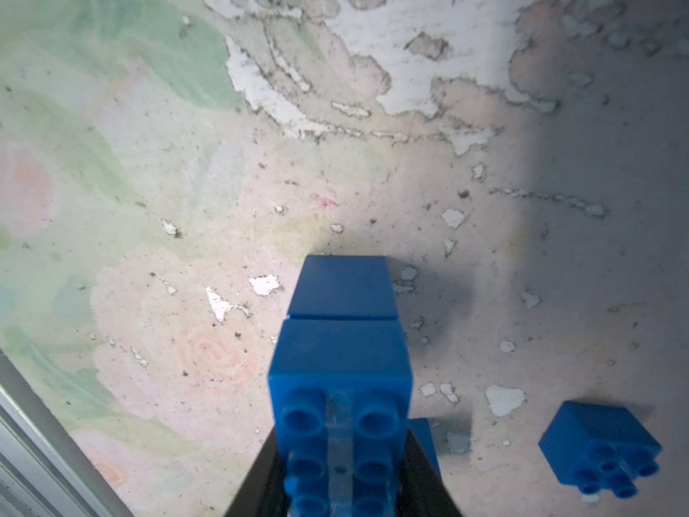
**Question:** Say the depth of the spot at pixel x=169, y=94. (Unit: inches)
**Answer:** Maybe 3.6 inches.

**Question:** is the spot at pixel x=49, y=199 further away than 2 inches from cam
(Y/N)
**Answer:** Y

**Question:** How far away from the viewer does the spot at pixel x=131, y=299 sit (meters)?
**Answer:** Looks like 0.122 meters.

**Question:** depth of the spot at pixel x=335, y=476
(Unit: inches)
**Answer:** Estimated at 2.9 inches.

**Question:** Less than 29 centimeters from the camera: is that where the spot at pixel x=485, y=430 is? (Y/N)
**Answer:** Y

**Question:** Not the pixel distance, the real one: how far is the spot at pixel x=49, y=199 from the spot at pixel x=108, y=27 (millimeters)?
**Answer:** ~63 millimeters

